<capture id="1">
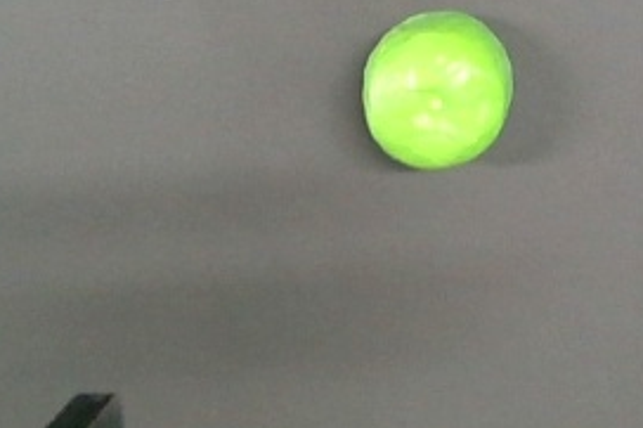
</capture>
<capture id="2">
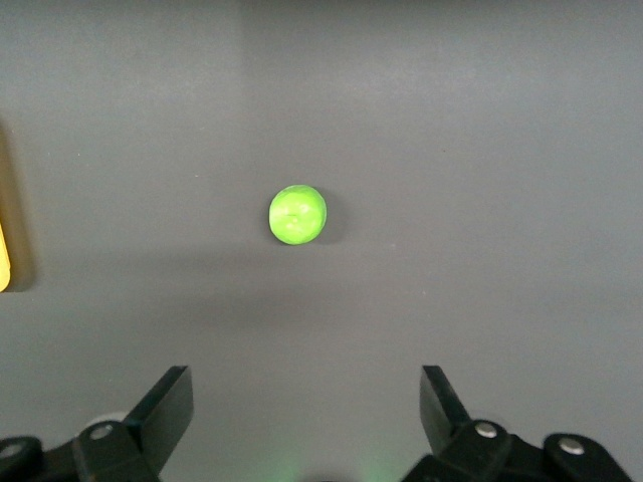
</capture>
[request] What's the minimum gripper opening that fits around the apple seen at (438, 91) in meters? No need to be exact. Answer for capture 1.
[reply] approx. 0.07 m
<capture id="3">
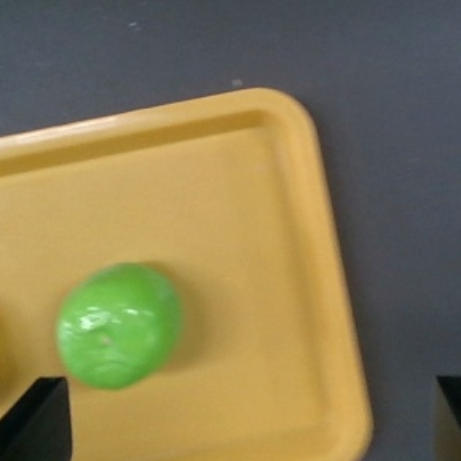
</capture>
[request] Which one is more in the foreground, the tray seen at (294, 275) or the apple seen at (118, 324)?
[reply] the apple
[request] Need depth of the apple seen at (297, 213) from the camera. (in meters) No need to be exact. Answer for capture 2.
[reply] approx. 0.48 m
